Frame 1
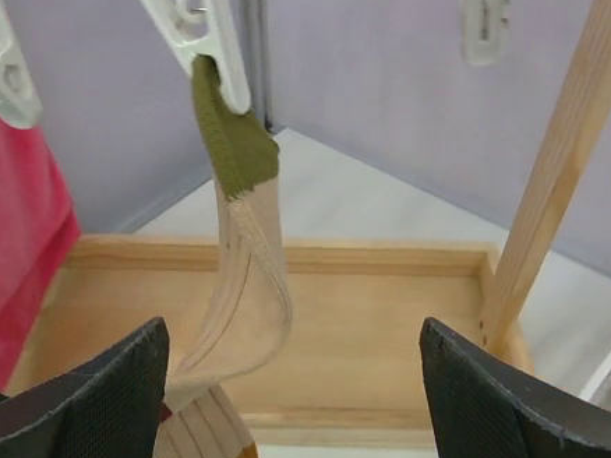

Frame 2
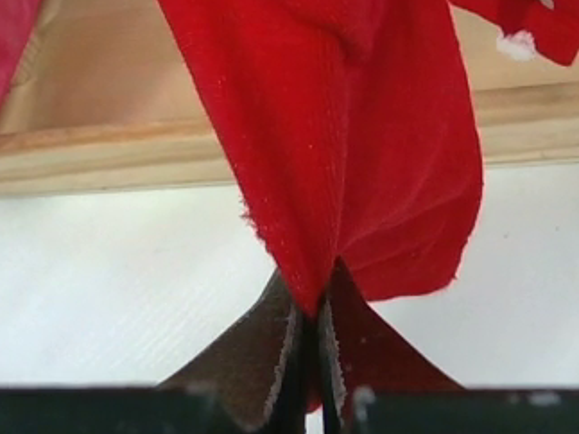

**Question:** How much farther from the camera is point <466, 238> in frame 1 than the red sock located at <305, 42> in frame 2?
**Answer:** 24.5 inches

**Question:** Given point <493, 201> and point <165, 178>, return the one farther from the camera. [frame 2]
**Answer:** point <165, 178>

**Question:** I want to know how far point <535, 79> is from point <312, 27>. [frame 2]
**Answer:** around 12.9 inches

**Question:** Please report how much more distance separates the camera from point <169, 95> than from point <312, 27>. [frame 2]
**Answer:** around 14.6 inches

